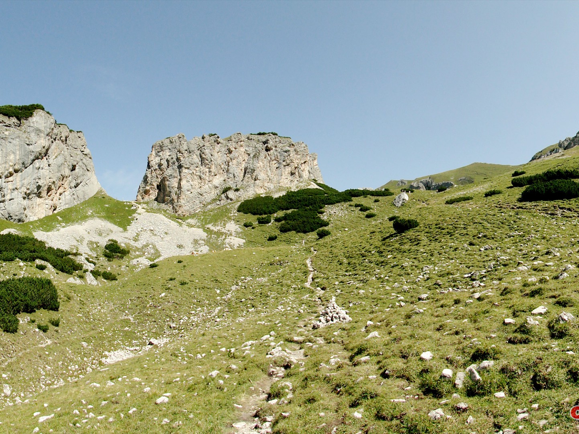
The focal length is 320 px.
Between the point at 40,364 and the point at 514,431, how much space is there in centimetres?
2087

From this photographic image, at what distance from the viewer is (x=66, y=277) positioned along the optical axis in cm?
3281

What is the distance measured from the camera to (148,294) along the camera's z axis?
2939cm

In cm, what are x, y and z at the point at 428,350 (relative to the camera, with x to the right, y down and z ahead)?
(468, 448, 1017)

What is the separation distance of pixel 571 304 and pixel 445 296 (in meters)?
5.86

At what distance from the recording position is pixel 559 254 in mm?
17223

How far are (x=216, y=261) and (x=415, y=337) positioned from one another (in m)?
31.5

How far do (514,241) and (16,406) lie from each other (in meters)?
29.8

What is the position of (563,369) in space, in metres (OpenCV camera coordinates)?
(6.62, 3.70, 6.98)

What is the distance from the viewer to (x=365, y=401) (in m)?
8.61

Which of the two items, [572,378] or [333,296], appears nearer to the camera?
[572,378]

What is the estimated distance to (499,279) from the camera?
16212 mm

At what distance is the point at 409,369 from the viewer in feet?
30.8

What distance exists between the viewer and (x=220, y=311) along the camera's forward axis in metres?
26.0

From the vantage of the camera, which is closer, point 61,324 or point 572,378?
point 572,378

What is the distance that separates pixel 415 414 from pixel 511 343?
170 inches

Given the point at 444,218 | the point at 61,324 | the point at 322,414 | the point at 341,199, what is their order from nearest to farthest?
the point at 322,414 < the point at 61,324 < the point at 444,218 < the point at 341,199

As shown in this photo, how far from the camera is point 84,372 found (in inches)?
697

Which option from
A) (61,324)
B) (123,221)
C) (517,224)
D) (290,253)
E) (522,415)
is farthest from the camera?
(123,221)

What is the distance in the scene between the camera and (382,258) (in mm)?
28153

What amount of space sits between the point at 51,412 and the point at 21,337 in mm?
9662

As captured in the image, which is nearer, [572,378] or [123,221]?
[572,378]

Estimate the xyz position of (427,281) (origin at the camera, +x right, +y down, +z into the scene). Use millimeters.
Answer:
(8917, 4171, 19428)
